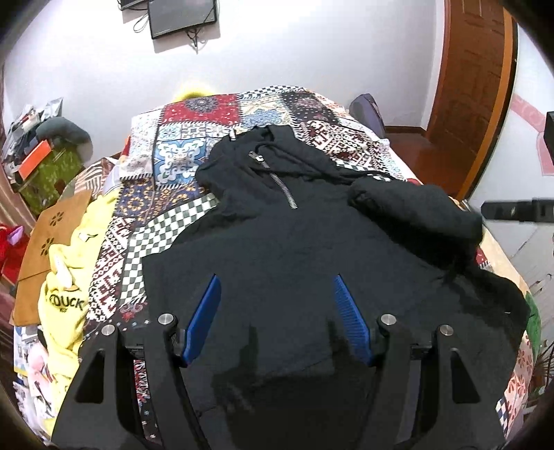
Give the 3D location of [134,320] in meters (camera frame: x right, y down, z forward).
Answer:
(-0.201, 0.138, 0.228)

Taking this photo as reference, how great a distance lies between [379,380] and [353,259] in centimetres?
21.4

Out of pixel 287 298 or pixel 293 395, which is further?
pixel 287 298

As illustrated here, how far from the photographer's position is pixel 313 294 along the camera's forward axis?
0.22 m

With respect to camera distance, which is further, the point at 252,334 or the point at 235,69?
the point at 235,69

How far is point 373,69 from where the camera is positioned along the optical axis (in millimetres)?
1178

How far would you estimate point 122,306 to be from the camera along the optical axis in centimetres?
25.4

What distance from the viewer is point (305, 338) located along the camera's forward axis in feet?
0.62

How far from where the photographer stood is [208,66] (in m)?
0.99

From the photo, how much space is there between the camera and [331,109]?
58.6 cm

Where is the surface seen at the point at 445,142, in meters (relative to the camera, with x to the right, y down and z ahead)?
(1.567, -0.748, 1.418)

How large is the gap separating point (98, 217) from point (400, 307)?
59.3 cm

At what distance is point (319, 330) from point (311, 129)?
0.46 meters

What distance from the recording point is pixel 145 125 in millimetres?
467

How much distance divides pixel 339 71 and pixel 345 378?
163.3 cm

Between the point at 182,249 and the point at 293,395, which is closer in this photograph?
the point at 293,395

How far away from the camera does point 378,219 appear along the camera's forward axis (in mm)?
282

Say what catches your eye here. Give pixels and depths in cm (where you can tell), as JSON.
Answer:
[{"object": "black zip hoodie", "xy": [277, 249], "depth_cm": 26.7}, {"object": "patchwork bed cover", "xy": [194, 163]}, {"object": "yellow garment", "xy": [66, 298]}, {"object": "door", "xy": [474, 87]}]
